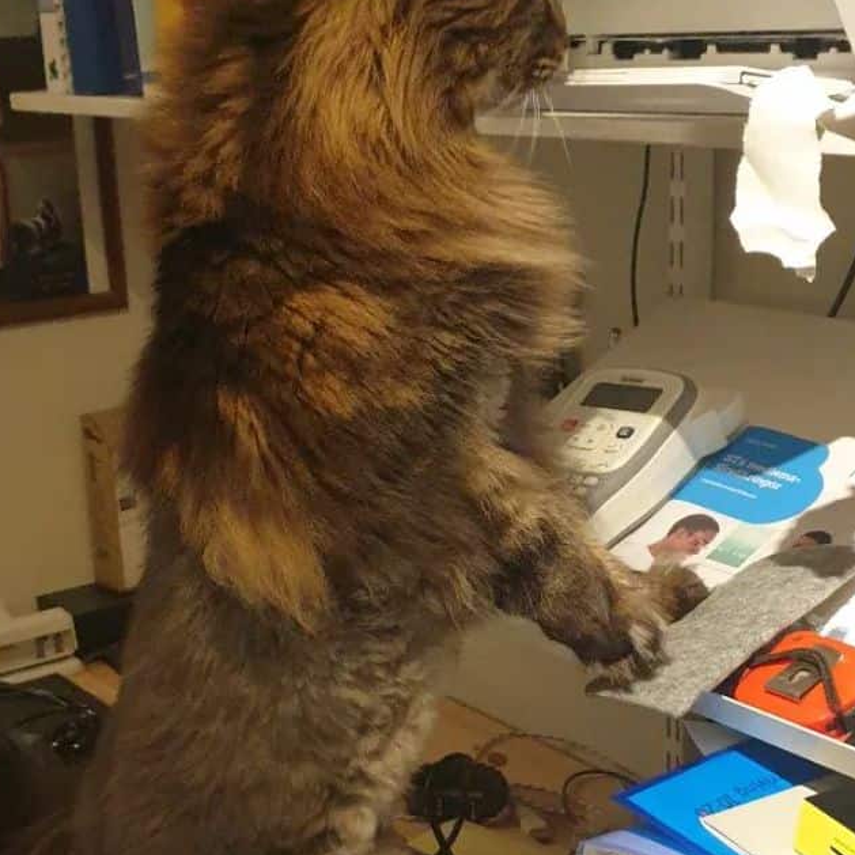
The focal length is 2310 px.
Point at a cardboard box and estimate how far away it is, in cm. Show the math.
Pixel: (112, 503)
Edges: (99, 413), (123, 587)
Apparent size = √((123 − 99)² + (587 − 413)²) = 176 px
True size ≈ 15.0 cm
Distance = focal length × true size / apparent size = 2310 × 15.0 / 176 = 196.9 cm
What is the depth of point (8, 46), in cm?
183.8
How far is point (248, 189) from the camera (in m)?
1.22
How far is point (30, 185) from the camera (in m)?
1.89
